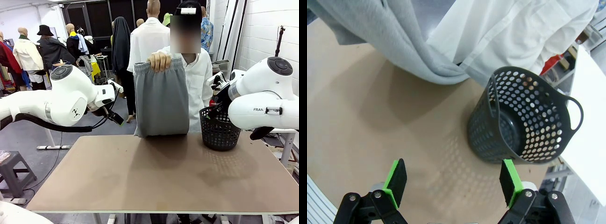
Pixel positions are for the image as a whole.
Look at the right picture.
| the basket at pixel <482, 133> distance from viewpoint | 37.4 centimeters |
| the basket at pixel <482, 133>–the spot at pixel <371, 123> distance | 30.2 centimeters |
| the spot at pixel <390, 161> distance to camera | 41.5 centimeters |
| depth to the spot at pixel <371, 123> | 43.4 centimeters |
